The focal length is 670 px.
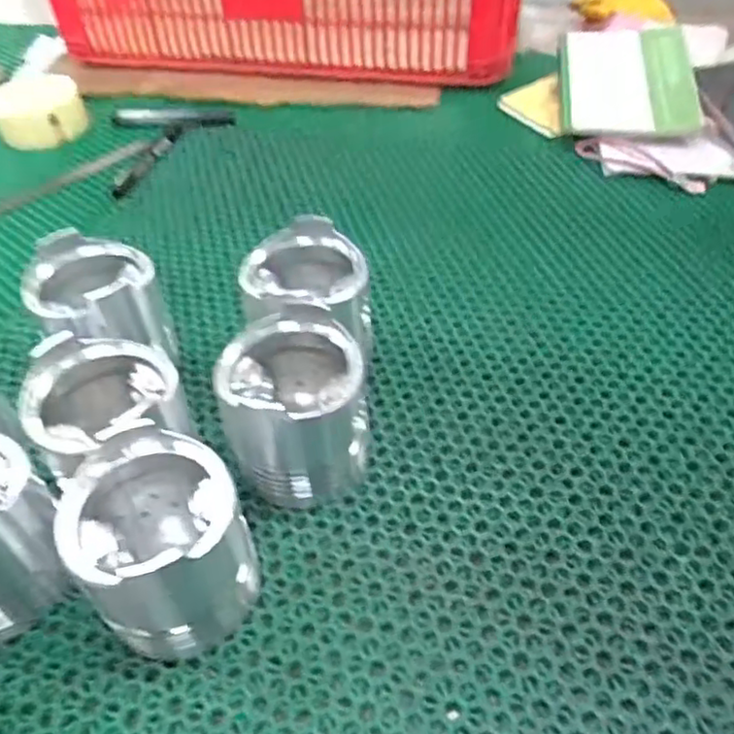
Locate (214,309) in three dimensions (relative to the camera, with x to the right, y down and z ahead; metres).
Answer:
(-0.126, -0.048, 0.550)

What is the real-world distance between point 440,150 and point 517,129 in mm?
92

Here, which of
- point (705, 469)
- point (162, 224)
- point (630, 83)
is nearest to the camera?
point (705, 469)

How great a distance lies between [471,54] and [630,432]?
51.5cm

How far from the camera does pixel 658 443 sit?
440 mm

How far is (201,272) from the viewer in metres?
0.585

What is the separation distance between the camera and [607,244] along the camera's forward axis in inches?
23.24

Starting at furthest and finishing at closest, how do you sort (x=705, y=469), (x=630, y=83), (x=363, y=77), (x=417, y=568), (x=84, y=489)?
(x=363, y=77), (x=630, y=83), (x=705, y=469), (x=417, y=568), (x=84, y=489)

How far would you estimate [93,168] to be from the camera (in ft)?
2.320

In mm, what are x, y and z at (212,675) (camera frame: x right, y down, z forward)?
(-81, 161, 348)

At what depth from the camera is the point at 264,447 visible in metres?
0.389

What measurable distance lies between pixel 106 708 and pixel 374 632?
0.141 metres

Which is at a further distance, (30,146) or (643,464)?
(30,146)

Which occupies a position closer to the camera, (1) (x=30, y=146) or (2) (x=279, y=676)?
(2) (x=279, y=676)

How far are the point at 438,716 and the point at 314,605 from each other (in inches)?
3.42

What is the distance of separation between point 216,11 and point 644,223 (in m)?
0.559

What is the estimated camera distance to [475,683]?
341mm

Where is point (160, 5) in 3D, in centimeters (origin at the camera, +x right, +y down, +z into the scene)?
(-25.2, -44.2, 81.6)

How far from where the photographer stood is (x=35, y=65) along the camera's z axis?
890 mm

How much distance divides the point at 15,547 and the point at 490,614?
255 millimetres

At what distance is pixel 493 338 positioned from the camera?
1.695ft

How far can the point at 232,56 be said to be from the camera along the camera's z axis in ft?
2.750
